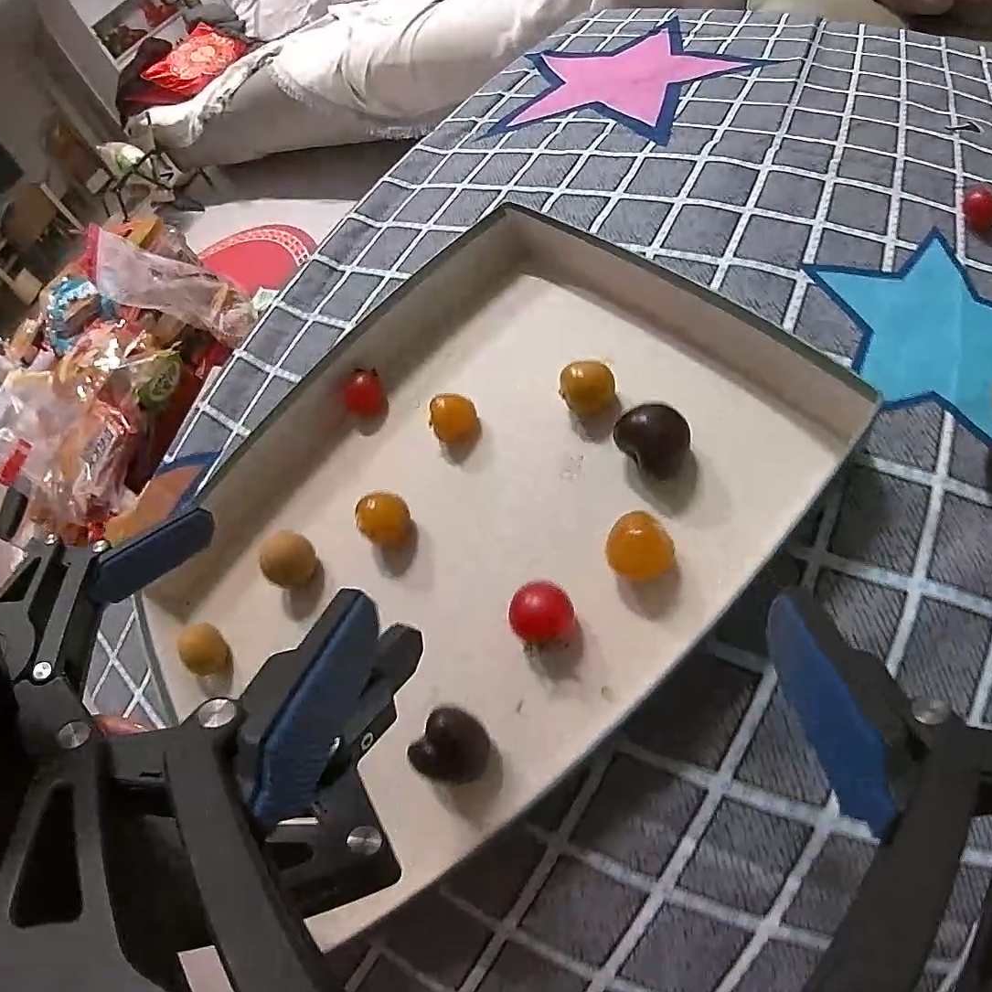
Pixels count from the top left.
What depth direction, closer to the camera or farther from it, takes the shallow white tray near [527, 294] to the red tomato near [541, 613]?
closer
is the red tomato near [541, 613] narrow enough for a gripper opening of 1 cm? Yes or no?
no
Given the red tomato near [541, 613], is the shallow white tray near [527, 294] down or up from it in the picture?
up
